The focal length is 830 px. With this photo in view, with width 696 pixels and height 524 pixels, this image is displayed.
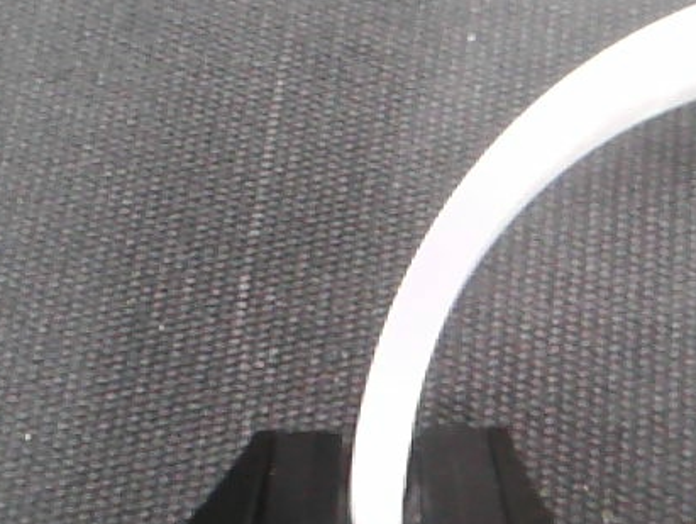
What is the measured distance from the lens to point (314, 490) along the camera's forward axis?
99mm

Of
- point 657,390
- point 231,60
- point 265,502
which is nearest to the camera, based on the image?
point 265,502

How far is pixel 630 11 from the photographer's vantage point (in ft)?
0.49

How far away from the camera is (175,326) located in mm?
143

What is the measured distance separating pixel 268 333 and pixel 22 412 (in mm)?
43

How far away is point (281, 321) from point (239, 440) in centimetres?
2.0

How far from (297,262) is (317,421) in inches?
1.06

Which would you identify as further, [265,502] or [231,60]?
[231,60]

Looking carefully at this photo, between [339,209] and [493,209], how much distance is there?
3.8cm

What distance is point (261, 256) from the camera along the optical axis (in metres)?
0.14

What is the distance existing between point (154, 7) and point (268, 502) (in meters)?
0.10

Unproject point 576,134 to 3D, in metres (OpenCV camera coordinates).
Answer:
(0.031, -0.018, 0.114)

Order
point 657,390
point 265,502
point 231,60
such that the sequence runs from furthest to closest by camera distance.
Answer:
point 231,60 > point 657,390 > point 265,502

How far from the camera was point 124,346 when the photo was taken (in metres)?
0.14

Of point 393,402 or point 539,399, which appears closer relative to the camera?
point 393,402

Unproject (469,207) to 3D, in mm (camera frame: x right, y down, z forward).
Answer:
(17, -7, 114)

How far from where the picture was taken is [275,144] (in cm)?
14.9

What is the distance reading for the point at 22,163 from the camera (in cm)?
15.5

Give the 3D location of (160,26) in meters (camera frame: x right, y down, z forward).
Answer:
(-0.035, -0.044, 0.157)

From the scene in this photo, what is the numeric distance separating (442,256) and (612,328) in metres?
0.04

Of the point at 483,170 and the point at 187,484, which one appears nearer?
the point at 483,170

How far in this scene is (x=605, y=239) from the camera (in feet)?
0.45

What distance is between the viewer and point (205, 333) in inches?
5.59
